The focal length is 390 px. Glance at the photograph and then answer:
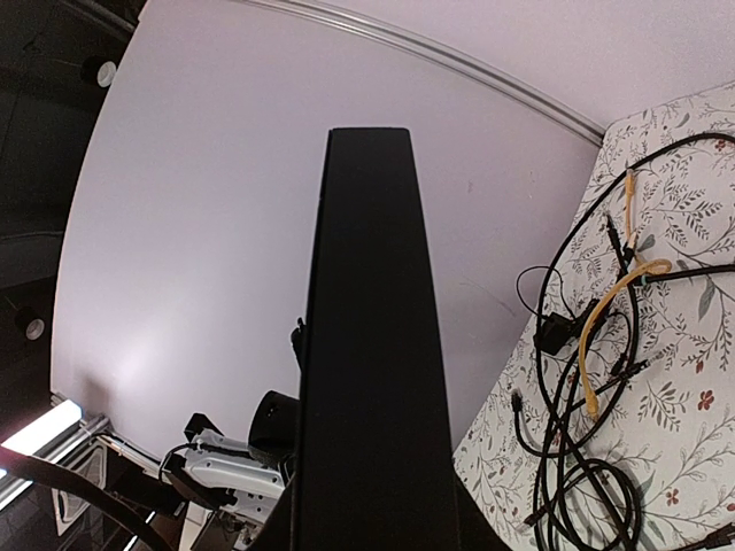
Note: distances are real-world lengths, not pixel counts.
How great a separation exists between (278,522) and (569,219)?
27.62 inches

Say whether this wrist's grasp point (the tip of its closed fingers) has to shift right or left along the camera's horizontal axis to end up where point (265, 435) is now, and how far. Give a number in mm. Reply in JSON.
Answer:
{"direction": "left", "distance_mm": 83}

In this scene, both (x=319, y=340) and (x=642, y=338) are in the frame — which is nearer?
(x=319, y=340)

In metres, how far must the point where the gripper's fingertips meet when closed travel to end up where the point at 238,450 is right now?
0.360

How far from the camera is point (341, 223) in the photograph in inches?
3.45

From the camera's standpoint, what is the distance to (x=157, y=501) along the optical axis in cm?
77.2

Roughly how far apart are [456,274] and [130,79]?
748mm

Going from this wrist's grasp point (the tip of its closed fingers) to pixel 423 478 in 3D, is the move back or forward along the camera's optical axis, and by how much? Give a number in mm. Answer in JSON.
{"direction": "back", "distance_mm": 35}

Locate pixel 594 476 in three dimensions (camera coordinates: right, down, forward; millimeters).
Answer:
(215, 195, 296)

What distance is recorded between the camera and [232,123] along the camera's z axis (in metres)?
0.635

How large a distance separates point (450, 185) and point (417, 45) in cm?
25.3

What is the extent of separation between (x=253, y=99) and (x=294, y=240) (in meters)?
0.266

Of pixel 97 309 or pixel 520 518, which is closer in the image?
pixel 520 518

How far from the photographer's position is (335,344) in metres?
0.071

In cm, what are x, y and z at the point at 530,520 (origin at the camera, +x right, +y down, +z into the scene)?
(17.2, 26.5, 33.8)

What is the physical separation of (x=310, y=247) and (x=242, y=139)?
0.229 meters

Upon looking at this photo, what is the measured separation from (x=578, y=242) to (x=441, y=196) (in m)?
0.239

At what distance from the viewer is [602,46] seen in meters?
0.371

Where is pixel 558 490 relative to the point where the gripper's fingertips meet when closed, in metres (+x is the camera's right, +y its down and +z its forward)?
(0.193, 0.170, 0.232)

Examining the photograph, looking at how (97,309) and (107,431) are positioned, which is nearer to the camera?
(97,309)

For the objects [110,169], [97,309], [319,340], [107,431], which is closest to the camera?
[319,340]

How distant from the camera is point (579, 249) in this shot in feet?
1.752

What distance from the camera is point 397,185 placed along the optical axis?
0.094m

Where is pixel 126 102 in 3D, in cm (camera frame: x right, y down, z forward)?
(-48.7, -34.3, 63.2)

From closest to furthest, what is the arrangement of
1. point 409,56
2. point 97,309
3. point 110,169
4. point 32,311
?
1. point 409,56
2. point 110,169
3. point 97,309
4. point 32,311

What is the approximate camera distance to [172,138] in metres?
0.643

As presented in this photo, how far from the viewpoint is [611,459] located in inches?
11.48
